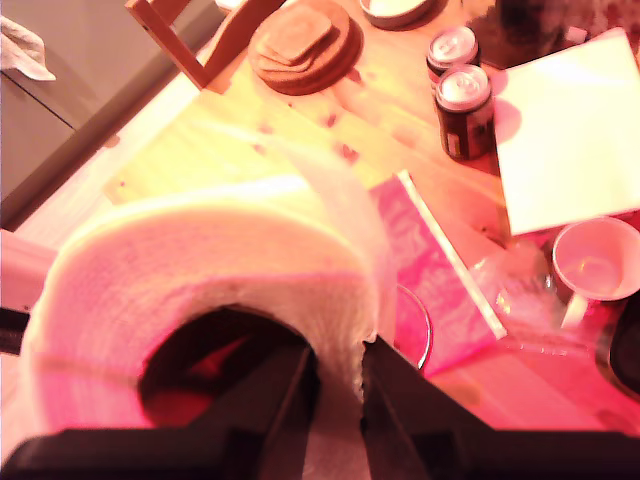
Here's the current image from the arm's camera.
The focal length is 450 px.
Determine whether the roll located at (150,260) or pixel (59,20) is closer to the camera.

The roll located at (150,260).

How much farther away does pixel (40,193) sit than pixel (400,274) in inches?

62.2 in.

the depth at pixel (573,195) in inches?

18.4 in.

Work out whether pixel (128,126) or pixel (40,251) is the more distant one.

Pixel (128,126).

